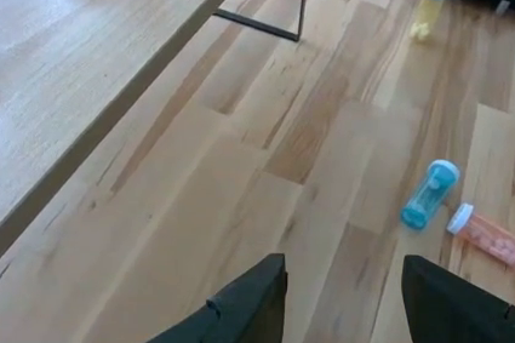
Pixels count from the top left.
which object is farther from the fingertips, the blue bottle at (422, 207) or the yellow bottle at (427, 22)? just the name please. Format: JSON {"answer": "yellow bottle"}
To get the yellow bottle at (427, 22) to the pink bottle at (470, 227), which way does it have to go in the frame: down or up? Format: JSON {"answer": "down"}
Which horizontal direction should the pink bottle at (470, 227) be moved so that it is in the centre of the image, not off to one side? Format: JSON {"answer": "left"}
